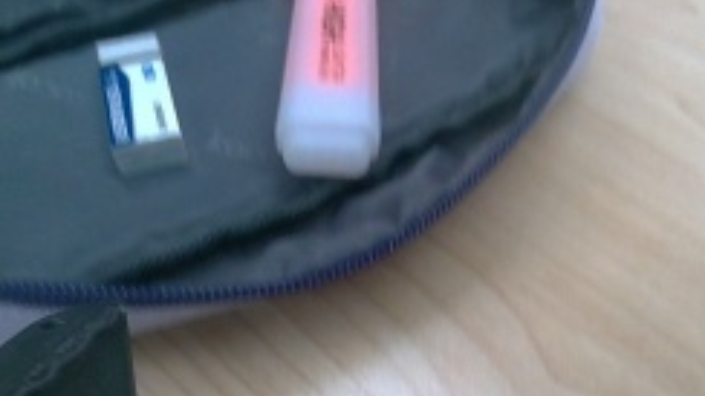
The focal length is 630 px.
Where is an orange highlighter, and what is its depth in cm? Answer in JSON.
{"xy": [327, 125], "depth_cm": 15.1}
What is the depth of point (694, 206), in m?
0.178
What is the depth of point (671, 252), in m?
0.169
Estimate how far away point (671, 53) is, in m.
0.214
